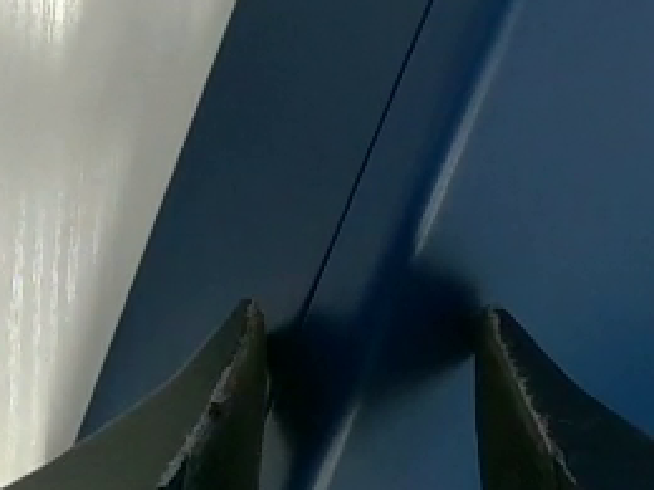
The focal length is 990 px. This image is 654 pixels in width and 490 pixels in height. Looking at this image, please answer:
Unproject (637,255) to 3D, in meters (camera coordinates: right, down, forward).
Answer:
(0.050, 0.002, 0.156)

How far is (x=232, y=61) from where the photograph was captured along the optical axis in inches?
6.74

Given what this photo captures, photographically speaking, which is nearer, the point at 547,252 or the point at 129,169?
the point at 547,252

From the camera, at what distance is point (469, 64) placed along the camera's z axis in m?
0.128

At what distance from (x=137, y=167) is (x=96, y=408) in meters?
0.046

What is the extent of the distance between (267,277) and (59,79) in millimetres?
50

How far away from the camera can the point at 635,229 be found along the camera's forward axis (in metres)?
0.154

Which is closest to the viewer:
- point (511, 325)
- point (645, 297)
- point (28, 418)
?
point (511, 325)

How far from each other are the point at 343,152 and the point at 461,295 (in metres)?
0.026

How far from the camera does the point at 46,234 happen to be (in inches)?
6.85

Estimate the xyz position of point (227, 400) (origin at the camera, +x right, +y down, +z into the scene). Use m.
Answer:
(-0.011, 0.017, 0.110)

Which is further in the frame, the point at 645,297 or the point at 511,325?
the point at 645,297

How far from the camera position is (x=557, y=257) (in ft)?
0.483

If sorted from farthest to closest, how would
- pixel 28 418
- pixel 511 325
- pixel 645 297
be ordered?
pixel 28 418, pixel 645 297, pixel 511 325

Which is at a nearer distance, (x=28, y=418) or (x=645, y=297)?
(x=645, y=297)

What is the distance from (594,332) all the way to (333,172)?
52 millimetres

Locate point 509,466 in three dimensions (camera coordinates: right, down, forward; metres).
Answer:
(0.021, 0.025, 0.111)

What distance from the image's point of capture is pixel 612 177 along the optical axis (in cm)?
14.7

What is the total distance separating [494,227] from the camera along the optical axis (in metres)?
0.138

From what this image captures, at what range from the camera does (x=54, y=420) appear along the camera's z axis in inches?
7.44

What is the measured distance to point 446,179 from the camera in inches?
5.14

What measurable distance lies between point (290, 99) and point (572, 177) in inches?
1.76
